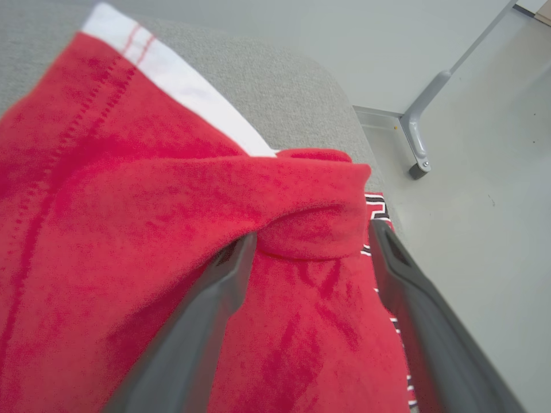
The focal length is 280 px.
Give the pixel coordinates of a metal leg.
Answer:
(418, 132)

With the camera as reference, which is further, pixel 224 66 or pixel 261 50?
pixel 261 50

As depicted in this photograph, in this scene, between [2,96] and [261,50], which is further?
[261,50]

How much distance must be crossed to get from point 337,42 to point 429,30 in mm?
193

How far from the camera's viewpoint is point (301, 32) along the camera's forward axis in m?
0.556

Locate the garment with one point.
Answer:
(105,201)

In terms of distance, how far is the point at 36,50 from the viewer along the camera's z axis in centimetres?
22.9

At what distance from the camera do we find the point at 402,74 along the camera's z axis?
0.646m

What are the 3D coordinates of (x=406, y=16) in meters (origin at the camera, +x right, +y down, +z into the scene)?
(0.259, -0.376, 0.534)

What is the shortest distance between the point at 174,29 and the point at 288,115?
153 mm

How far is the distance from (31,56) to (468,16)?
707 mm

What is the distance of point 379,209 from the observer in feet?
0.743

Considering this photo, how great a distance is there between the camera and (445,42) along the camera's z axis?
0.578 meters

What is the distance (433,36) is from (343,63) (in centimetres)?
19.6

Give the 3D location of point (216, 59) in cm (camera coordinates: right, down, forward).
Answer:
(-5.9, -14.9, 29.3)

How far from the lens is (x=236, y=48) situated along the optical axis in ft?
1.053

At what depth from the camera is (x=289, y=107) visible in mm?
287

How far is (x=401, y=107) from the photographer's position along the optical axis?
2.404 feet
